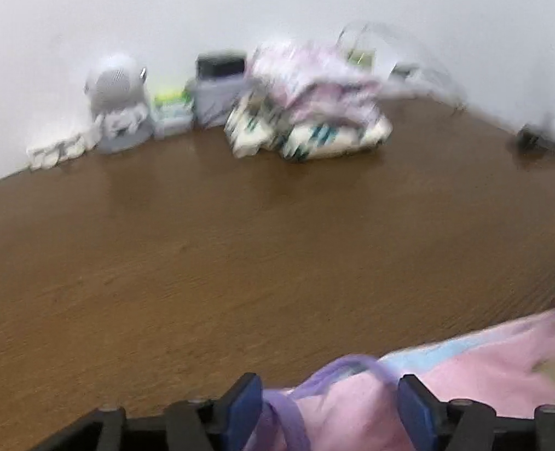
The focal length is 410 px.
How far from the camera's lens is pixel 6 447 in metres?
0.176

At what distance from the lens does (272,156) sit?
475 millimetres

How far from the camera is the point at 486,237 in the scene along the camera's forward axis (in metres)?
0.327

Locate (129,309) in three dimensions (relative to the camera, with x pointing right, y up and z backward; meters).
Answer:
(-0.106, -0.056, -0.272)

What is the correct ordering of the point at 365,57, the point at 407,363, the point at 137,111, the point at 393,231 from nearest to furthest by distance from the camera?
1. the point at 407,363
2. the point at 393,231
3. the point at 137,111
4. the point at 365,57

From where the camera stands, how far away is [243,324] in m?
0.256

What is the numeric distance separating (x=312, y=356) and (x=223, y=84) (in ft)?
1.462

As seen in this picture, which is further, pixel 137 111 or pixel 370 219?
pixel 137 111

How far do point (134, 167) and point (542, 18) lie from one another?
1.072 m

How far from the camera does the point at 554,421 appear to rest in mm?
72

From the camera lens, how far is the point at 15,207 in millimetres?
424

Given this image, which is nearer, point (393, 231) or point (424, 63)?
point (393, 231)

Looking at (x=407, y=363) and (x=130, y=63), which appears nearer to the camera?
(x=407, y=363)

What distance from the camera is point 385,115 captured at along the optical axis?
24.06 inches

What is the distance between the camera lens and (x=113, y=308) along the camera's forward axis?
0.273 m

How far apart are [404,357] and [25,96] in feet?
1.945

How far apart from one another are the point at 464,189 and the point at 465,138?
17.5cm

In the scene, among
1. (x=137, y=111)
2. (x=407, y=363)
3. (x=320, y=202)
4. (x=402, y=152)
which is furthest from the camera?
(x=137, y=111)

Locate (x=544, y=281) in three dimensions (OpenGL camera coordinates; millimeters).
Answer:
(213, -39, -275)

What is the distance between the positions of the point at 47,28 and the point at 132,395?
0.523 metres

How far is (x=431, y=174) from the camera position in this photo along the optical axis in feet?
1.411

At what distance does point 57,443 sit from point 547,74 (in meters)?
1.306

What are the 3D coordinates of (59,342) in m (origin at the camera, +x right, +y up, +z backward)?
(-0.155, -0.074, -0.247)
